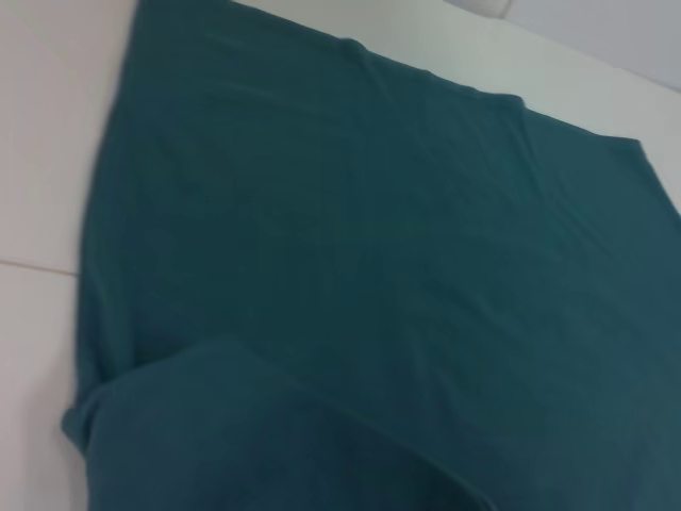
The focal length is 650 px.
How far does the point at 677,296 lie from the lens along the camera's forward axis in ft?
1.684

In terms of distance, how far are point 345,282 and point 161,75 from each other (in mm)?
194

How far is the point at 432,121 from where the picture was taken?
1.828 feet

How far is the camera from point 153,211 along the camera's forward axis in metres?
0.339

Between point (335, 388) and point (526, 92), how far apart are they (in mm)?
525

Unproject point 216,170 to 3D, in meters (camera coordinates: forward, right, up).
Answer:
(0.387, -0.070, 0.053)

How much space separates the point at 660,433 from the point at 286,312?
0.235 m

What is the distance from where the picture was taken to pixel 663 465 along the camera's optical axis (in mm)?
365

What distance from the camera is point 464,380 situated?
0.347 meters

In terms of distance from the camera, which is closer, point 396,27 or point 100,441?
point 100,441

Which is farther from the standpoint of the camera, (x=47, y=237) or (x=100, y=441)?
(x=47, y=237)

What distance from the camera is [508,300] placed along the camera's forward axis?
41.7 centimetres

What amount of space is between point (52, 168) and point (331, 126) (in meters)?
0.211

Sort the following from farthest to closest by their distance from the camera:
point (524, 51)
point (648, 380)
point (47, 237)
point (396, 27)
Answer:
point (524, 51), point (396, 27), point (648, 380), point (47, 237)

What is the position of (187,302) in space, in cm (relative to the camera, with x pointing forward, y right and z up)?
(30.5, -6.8, -2.0)

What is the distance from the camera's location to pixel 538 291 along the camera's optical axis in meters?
0.440

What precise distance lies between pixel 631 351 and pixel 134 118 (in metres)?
0.350

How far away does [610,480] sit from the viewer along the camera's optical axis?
1.113 feet

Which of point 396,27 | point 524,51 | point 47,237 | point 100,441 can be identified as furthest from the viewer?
point 524,51

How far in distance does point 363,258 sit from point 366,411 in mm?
110

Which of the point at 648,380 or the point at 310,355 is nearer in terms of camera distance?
the point at 310,355

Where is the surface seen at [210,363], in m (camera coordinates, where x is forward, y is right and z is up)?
(0.283, -0.054, -0.045)

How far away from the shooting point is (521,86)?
72.8 centimetres
